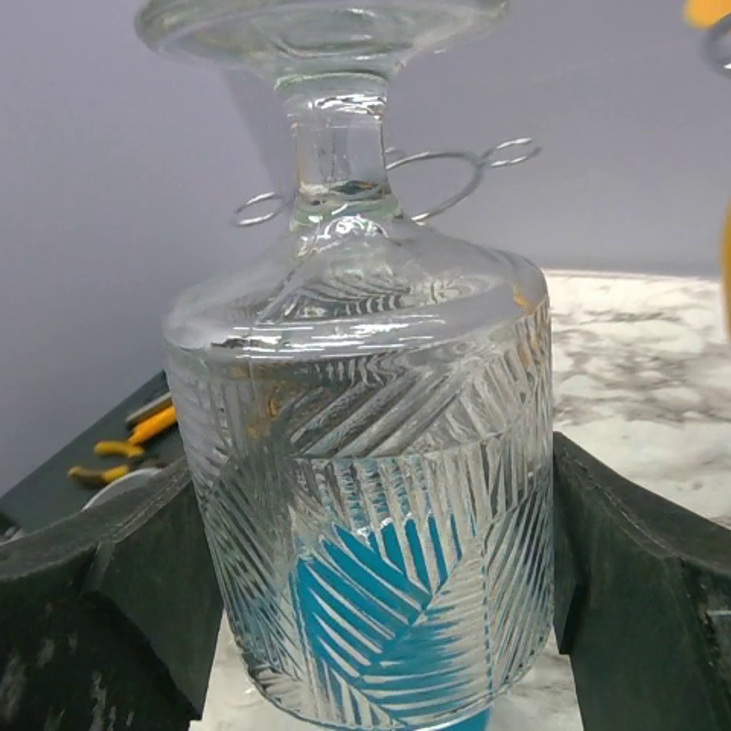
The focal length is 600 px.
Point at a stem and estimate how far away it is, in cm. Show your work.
Location: (335, 110)
Edge pixels: (330, 75), (345, 214)
Span in the image = sqrt((345 - 330)^2 + (214 - 75)^2) = 140 px
Physical span: about 2.1 cm
Distance from the camera = focal length * physical span / span in the image = 600 * 2.1 / 140 = 9.0 cm
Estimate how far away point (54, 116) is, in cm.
68.8
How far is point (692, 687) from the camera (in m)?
0.07
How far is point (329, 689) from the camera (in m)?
0.09
